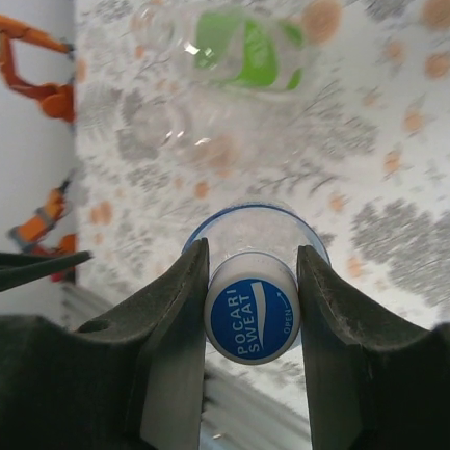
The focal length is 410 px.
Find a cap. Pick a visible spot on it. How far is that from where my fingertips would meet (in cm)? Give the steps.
Where the fingertips would meet: at (256, 251), depth ≈ 14.9 cm
Cap: at (253, 309), depth ≈ 12.0 cm
Forward = object depth - fingertip depth = 12.0 - 14.9 = -2.9 cm
Right of the fingertips ≈ -0.1 cm
Down from the fingertips ≈ 1.3 cm
Total distance = √(forward² + right² + down²) = √((-2.9)² + (-0.1)² + 1.3²) = 3.2 cm
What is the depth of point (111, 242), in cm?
63.6
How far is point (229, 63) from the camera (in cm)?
29.9
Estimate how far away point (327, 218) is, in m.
0.370
